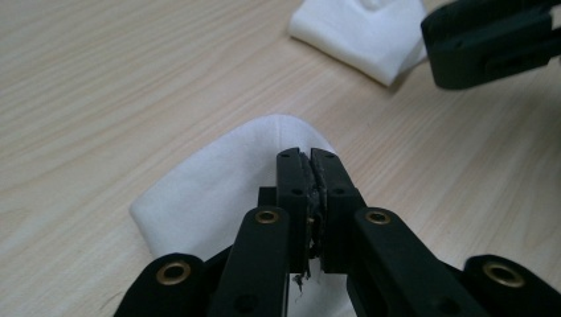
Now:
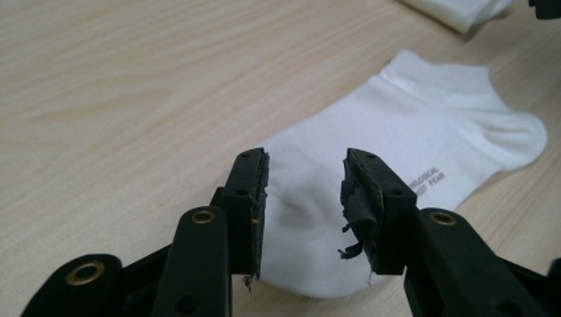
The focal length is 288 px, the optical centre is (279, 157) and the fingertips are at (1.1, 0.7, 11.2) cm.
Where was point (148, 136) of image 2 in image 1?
out of view
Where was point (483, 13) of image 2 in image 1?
[408, 60]
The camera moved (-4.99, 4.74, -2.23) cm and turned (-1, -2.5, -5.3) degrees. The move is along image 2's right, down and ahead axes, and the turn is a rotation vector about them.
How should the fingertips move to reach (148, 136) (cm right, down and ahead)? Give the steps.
In image 1: out of view, so can't triangulate
Depth by eye ~ 14.1 cm
Right of the camera = (x - centre x) * depth / focal length = (148 - 279) * 14.1 / 288 = -6.4 cm
Down from the camera = (y - centre y) * depth / focal length = (136 - 157) * 14.1 / 288 = -1.0 cm
Offset = (right, down, depth) - fingertips = (-6.4, -1.0, 14.1) - (1.1, 0.7, 11.2) = (-7.5, -1.7, 2.9) cm
Would closing now pinch that exact spot? no
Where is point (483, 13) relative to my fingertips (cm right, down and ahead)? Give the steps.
In image 1: (408, 60)
Lens distortion: small
Without the rotation = (408, 60) rotated by (1, 2.5, 5.3) degrees = (433, 66)
Shift in y = 66 - 13 = 53 px
Pixels from centre = 66 - 157 = -91 px
Depth = (focal length * move down - pixels from centre * move ahead) / shift = (288 * 4.74 - (-91) * (-2.23)) / 53 = (1365.12 - 202.93) / 53 = 1162.19 / 53 = 21.9 cm
Right of the camera ~ 15.8 cm
Down from the camera ~ -11.1 cm
Offset = (right, down, depth) - fingertips = (15.8, -11.1, 21.9) - (1.1, 0.7, 11.2) = (14.7, -11.8, 10.7) cm
Would closing now pinch that exact spot? no
